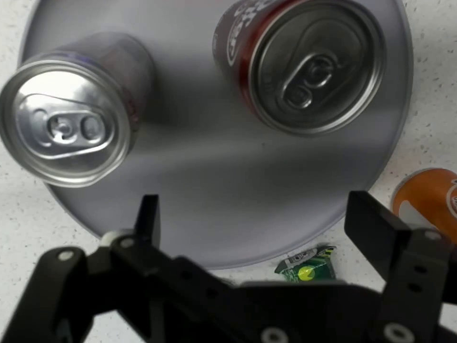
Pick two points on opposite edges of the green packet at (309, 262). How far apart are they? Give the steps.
Actual size: about 4.6 cm
Edge pixels: (277, 265), (331, 261)
Apparent size = sqrt((331 - 277)^2 + (265 - 261)^2) = 54 px
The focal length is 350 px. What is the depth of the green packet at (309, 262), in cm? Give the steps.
Depth = focal length * actual size / apparent size = 350 * 4.6 / 54 = 29.8 cm
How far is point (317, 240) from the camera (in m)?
0.313
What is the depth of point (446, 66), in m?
0.246
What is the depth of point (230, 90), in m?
0.244
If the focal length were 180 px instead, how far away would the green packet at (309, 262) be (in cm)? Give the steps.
Depth = focal length * actual size / apparent size = 180 * 4.6 / 54 = 15.3 cm
